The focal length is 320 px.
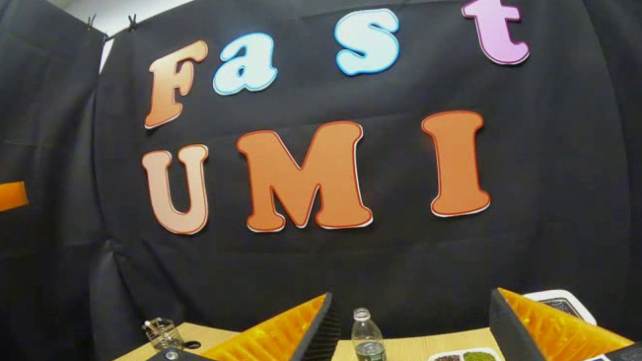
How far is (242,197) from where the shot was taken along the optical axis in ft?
2.98

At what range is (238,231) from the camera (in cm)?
91.4

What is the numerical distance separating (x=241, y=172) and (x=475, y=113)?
26.97 inches

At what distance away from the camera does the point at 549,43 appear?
67.6cm

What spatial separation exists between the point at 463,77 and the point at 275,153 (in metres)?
0.57

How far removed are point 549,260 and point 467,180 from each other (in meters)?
0.36

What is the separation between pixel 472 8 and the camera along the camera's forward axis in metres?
0.74

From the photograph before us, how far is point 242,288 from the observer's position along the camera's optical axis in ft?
3.01

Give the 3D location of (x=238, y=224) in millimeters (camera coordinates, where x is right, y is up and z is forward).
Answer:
(-251, -147, 913)

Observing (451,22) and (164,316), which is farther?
(164,316)

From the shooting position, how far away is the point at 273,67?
35.69 inches

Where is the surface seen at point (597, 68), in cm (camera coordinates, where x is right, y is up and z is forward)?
(78.3, 37.3, 60.1)

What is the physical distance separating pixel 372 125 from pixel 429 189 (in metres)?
0.24

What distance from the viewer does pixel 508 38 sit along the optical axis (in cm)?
71.1

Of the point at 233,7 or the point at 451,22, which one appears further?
the point at 233,7

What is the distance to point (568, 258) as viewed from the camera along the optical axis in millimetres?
654

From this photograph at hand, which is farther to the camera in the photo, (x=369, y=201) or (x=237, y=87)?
(x=237, y=87)
